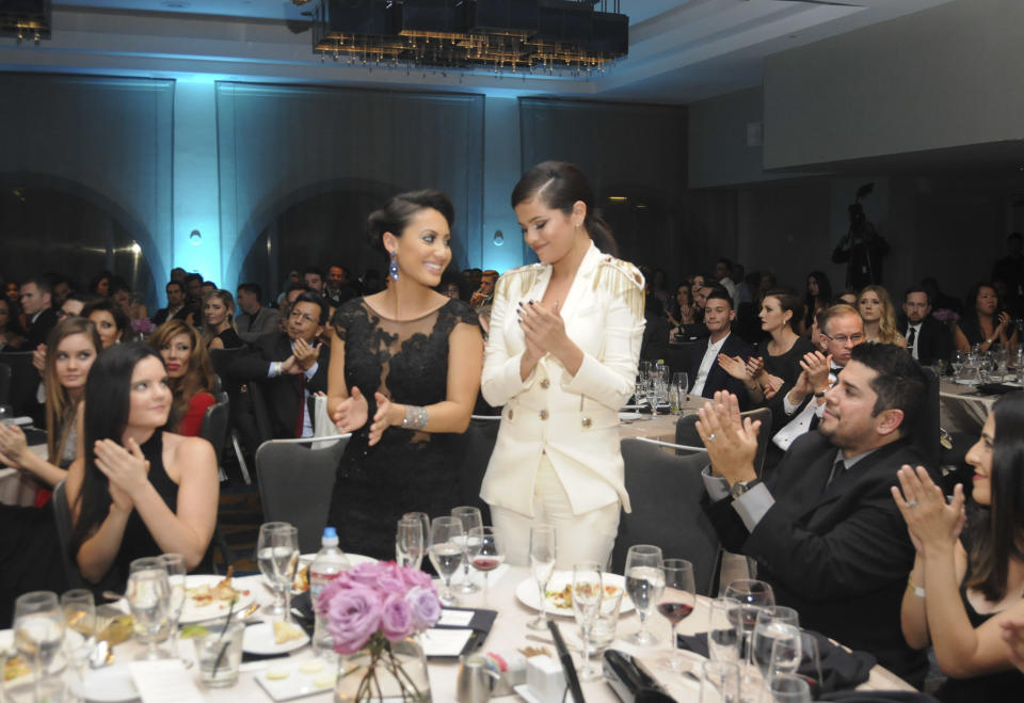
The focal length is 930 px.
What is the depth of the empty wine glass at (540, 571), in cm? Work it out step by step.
Opposite edges: (543, 524), (541, 631)
Real size ≈ 22.9 cm
Size in the image = √((543 - 541)² + (631 - 524)²) = 107 px
Depth = focal length · real size / size in the image = 930 · 22.9 / 107 = 199.0 cm
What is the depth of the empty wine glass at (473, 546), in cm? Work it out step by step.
Opposite edges: (462, 506), (474, 591)
Real size ≈ 19.8 cm
Size in the image = √((474 - 462)² + (591 - 506)²) = 86 px
Depth = focal length · real size / size in the image = 930 · 19.8 / 86 = 214.1 cm
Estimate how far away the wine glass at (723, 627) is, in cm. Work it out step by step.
Opposite edges: (723, 599), (723, 663)
Real size ≈ 11.3 cm
Size in the image = 663 - 599 = 64 px
Depth = focal length · real size / size in the image = 930 · 11.3 / 64 = 164.2 cm
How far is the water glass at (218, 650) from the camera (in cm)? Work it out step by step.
Opposite edges: (219, 623), (218, 688)
Real size ≈ 11.9 cm
Size in the image = √((219 - 218)² + (688 - 623)²) = 65 px
Depth = focal length · real size / size in the image = 930 · 11.9 / 65 = 170.3 cm
